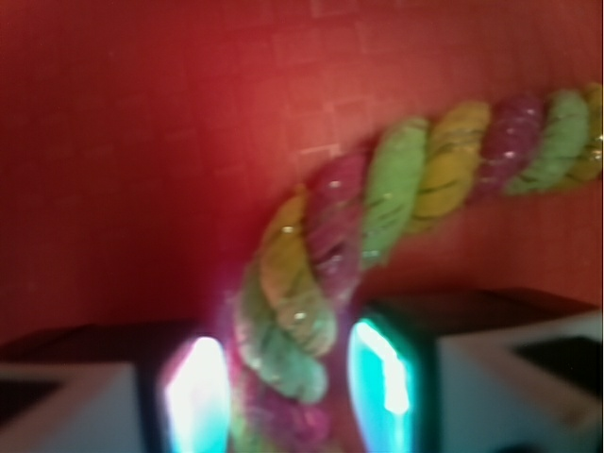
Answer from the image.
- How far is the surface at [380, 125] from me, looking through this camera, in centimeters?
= 6.2
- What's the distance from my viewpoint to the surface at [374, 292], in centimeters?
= 6.6
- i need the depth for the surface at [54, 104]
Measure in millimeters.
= 60
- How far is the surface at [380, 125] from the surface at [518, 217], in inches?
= 1.4
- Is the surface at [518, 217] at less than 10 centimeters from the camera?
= Yes.
